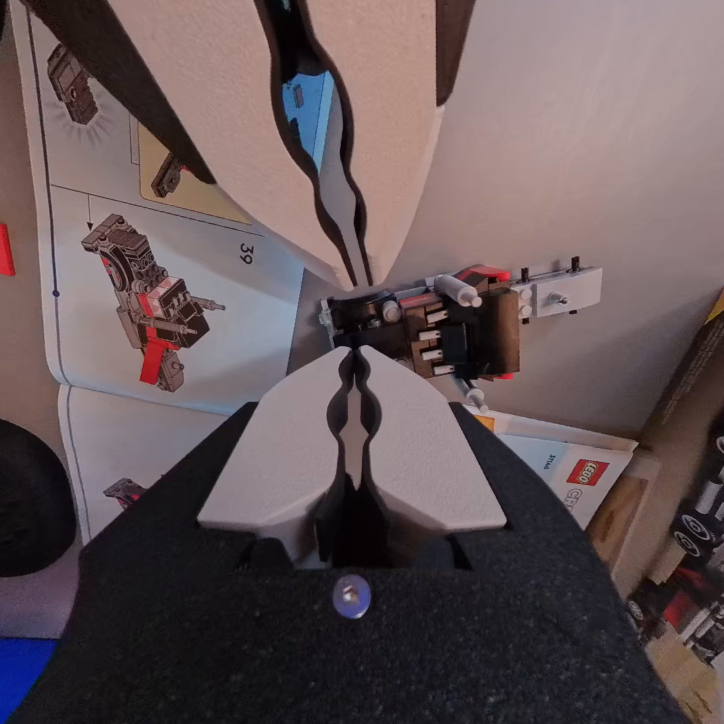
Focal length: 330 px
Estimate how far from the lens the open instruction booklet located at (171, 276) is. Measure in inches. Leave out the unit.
6.5

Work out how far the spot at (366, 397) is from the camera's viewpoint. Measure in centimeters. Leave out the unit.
10.1

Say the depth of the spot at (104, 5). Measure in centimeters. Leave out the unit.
6.4

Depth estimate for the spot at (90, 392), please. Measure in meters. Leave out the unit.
0.186

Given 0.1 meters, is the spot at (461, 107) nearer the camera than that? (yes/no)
No.

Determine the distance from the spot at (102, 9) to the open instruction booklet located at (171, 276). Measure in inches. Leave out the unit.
4.5

